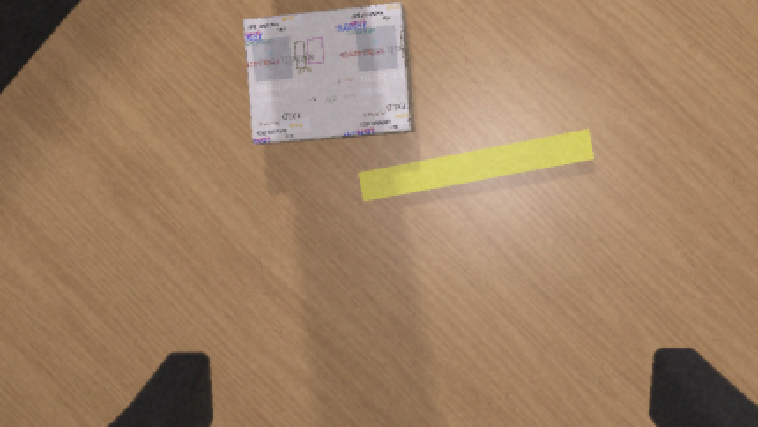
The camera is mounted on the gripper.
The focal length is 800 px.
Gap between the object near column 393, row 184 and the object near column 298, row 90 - 1.8 cm
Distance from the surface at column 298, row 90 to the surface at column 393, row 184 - 8.0 cm
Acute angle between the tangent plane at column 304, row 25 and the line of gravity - 90°
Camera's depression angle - 81°
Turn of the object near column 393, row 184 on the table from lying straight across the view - 11°
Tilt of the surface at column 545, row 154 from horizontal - 0°
